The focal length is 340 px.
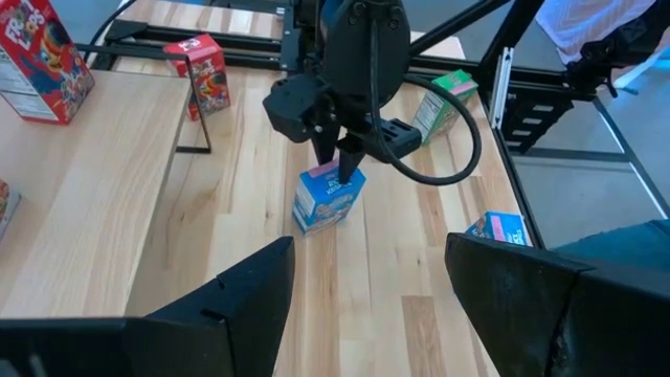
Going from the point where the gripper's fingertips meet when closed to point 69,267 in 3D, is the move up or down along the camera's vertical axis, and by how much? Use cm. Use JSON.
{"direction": "down", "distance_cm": 4.5}

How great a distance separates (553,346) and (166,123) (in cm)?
41.0

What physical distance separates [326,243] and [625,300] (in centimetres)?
45.8

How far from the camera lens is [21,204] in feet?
0.999

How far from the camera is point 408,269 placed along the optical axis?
49.6cm

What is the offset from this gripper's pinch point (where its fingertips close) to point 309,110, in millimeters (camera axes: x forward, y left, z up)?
(195, 36, 92)

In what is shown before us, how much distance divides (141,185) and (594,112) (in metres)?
3.091

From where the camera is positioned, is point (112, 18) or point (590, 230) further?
point (590, 230)

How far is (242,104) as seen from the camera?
61.6 cm

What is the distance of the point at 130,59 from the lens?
2.044ft

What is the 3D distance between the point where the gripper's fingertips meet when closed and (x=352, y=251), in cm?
39.4

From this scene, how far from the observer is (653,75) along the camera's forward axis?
2.961 m

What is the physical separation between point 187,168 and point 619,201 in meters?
2.448

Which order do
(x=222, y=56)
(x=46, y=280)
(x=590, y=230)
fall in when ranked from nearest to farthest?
(x=46, y=280), (x=222, y=56), (x=590, y=230)

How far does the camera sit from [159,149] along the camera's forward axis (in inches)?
14.21

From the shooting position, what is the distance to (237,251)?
1.534 feet

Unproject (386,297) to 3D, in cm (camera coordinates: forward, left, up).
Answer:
(46.7, -6.7, -14.6)

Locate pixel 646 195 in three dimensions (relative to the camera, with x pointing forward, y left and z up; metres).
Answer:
(2.097, -1.927, -0.019)

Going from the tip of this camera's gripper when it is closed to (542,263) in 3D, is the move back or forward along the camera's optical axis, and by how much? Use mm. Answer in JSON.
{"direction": "back", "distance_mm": 40}

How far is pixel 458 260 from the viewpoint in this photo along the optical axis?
97 mm

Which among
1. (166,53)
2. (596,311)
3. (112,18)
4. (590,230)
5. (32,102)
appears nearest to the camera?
(596,311)

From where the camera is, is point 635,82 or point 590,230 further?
point 635,82

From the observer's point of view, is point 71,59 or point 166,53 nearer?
point 71,59

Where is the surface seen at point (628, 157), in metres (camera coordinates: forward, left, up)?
(2.268, -1.965, 0.234)

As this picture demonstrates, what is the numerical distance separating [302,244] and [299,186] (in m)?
0.107

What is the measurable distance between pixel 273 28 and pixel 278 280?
0.762 meters

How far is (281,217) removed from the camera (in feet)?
1.666
